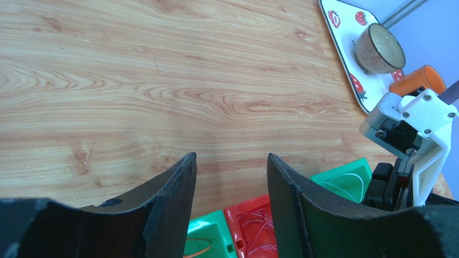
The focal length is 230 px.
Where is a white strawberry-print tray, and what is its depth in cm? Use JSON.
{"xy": [349, 19], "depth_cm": 65.6}
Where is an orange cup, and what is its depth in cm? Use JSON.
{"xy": [424, 78], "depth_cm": 53.8}
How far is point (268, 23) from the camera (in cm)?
48.9
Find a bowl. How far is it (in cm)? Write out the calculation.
Location: (380, 55)
Opposite edges: (360, 34), (396, 70)
Size in pixels = sqrt((396 - 360)^2 + (70 - 34)^2) = 51 px
Actual size ≈ 11.6 cm
Distance = focal length * actual size / size in pixels = 230 * 11.6 / 51 = 52.3 cm
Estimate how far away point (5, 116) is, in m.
0.24
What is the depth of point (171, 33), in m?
0.37
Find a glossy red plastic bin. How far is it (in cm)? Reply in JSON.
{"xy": [247, 215], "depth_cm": 23.2}
